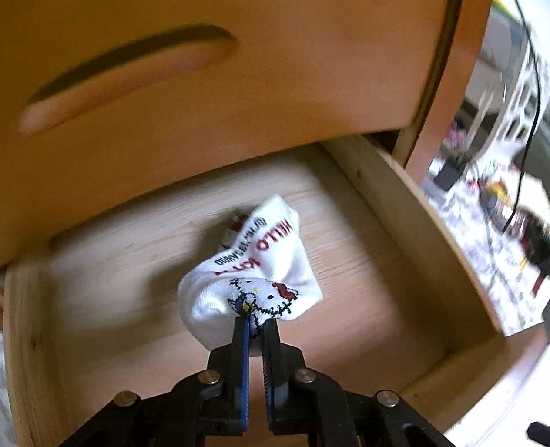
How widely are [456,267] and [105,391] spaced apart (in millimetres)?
284

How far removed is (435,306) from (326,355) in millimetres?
104

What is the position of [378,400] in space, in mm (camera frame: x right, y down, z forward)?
(32, 50, 61)

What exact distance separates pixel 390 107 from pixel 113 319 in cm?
27.5

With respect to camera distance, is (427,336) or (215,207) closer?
(427,336)

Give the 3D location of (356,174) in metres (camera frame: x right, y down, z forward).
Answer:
(0.082, -0.050, 0.260)

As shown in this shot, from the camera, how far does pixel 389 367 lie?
0.552 ft

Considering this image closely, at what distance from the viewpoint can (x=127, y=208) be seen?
247 mm

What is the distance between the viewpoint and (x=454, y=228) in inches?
18.03

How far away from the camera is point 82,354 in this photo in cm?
16.0

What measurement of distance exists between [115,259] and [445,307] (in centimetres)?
29.3

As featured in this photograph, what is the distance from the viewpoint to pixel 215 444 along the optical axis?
0.440 feet

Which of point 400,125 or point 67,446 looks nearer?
point 67,446

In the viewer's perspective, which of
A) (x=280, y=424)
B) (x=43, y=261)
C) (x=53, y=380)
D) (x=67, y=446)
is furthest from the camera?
(x=43, y=261)

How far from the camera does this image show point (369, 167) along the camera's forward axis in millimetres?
235

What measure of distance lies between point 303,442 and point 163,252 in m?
0.19

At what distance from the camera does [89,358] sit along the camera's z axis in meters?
0.16

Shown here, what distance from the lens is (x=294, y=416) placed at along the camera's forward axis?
0.06m

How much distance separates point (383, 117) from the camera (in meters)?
0.18

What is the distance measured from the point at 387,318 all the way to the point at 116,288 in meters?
0.23

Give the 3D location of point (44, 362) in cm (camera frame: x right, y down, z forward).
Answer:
(-20.2, 11.6, 14.3)

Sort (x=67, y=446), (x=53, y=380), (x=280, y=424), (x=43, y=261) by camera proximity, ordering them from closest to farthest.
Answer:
(x=67, y=446) < (x=280, y=424) < (x=53, y=380) < (x=43, y=261)

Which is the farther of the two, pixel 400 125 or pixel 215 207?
pixel 215 207
